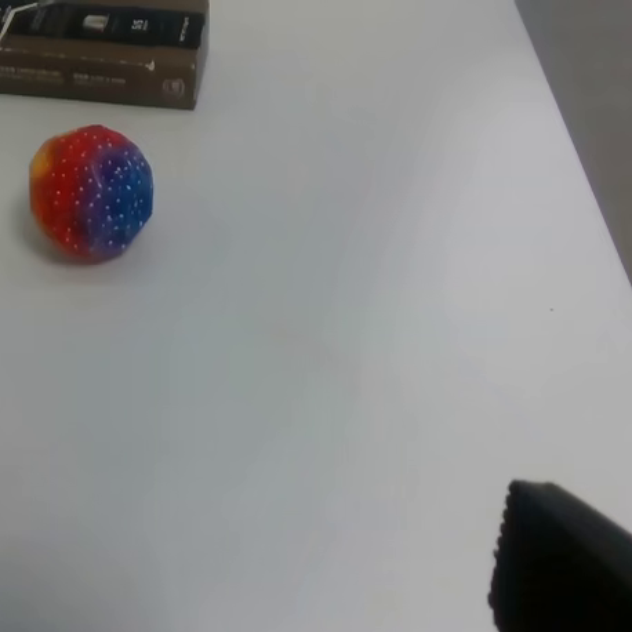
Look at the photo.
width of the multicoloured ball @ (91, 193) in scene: 5.3 centimeters
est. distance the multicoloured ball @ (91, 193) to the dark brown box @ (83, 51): 11.5 centimeters
